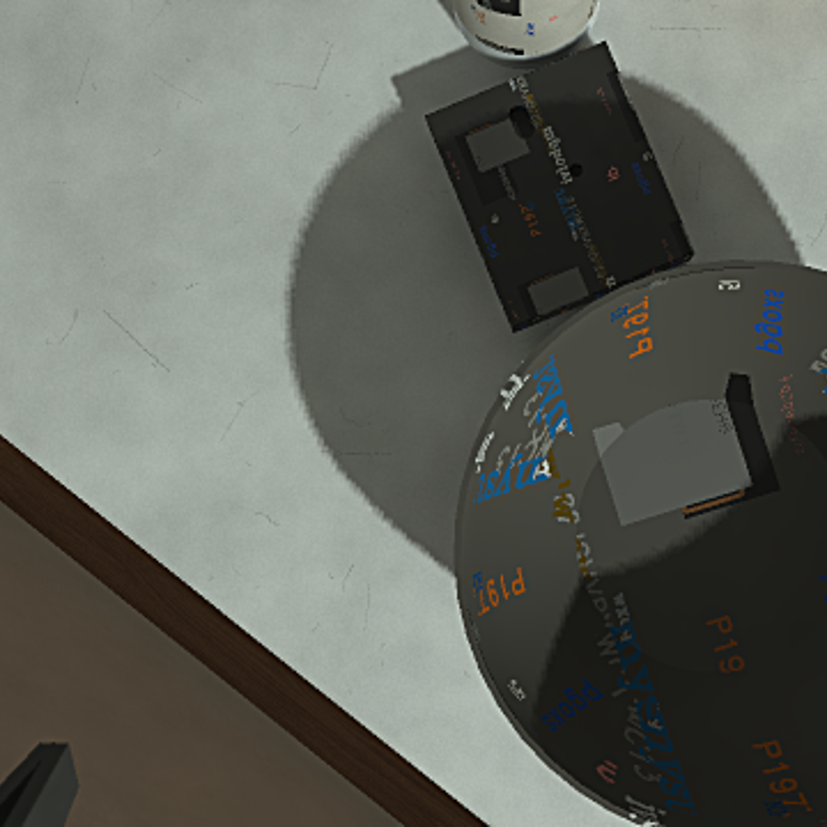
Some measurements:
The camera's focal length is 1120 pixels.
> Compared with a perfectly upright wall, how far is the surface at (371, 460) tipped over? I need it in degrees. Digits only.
90
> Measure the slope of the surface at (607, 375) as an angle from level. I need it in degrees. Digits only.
55
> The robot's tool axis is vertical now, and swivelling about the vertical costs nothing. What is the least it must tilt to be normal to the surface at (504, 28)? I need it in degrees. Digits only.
90
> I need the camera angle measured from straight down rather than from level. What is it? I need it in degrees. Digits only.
7
